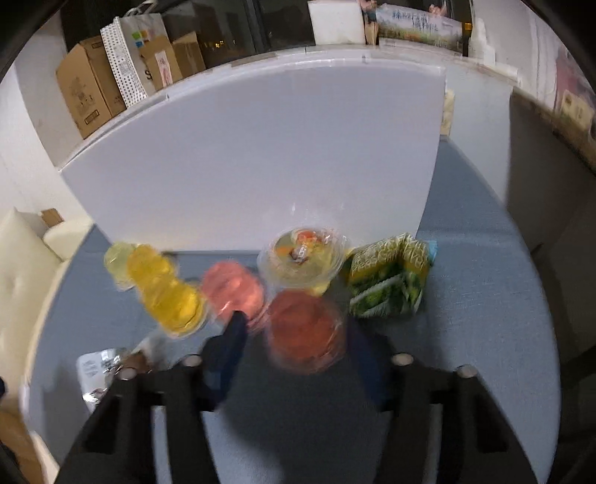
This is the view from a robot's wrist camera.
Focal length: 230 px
> Does the spot at 391,191 appear closer to the camera than the spot at 424,134 in this picture?
no
> What distance is the spot at 455,219 from the camera at (centimetres)?
15.8
> Need to know the nearer one: the spot at 132,241 or the spot at 386,220.
spot at 386,220
> what is distance between the spot at 132,241 and the spot at 391,191
[centimetres]
22.1
> Depth of the spot at 197,174 from the viewer (centimetres)?
11.5
> If I'm looking through this camera, how far away is the spot at 176,159 (centimetres)?
10.6
